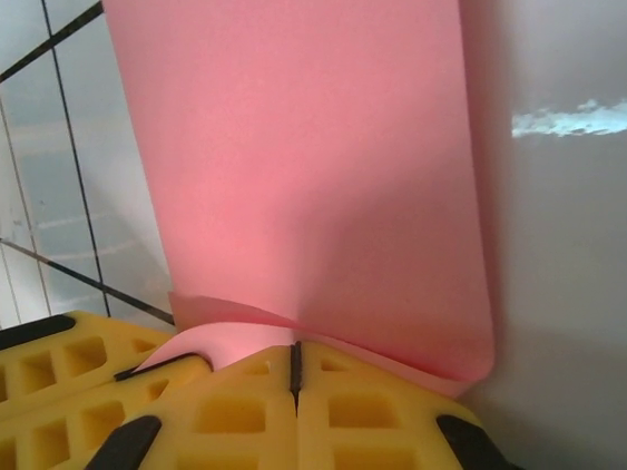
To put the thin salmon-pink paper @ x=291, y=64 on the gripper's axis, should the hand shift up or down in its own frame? up
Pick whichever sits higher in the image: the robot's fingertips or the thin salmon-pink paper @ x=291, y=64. the thin salmon-pink paper @ x=291, y=64
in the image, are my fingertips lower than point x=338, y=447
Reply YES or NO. NO
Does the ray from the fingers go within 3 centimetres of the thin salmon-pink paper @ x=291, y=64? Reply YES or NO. NO
